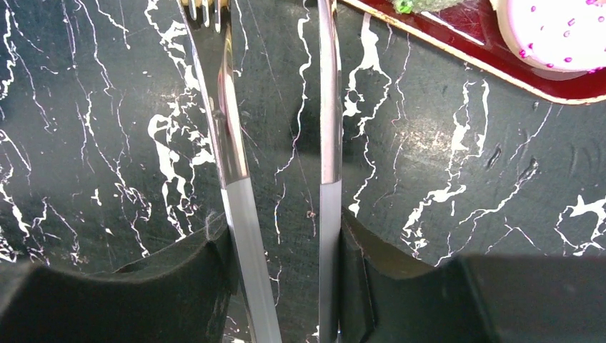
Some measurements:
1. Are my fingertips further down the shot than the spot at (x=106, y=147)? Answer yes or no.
yes
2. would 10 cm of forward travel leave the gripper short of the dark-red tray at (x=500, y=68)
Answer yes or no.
no
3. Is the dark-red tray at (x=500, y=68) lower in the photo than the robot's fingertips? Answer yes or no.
no
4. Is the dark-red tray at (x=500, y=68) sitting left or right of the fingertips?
right
